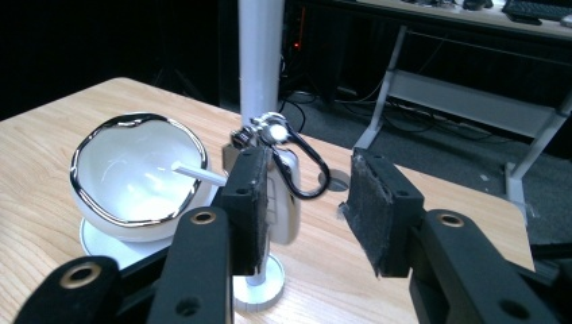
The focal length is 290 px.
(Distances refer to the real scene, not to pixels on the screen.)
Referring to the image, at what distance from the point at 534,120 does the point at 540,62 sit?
32.5cm

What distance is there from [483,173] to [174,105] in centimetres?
152.8

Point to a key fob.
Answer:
(283, 196)

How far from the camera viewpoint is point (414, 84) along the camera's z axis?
4.861ft

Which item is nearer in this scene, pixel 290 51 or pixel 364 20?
pixel 364 20

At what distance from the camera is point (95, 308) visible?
0.048 m

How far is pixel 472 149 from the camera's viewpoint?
1640mm

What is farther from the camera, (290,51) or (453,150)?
(290,51)

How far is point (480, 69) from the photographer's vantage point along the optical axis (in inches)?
60.59

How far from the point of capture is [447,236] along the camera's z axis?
6.3 centimetres

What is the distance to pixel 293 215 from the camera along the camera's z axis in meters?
0.170

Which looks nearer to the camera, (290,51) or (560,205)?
(560,205)

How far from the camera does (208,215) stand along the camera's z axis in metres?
0.071

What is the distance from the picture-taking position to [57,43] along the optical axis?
97.0 cm

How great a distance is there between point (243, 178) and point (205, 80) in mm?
1693

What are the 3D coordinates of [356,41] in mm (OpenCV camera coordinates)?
(446, -754, 1830)

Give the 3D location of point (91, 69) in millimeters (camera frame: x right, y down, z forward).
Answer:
(-743, -352, 1112)
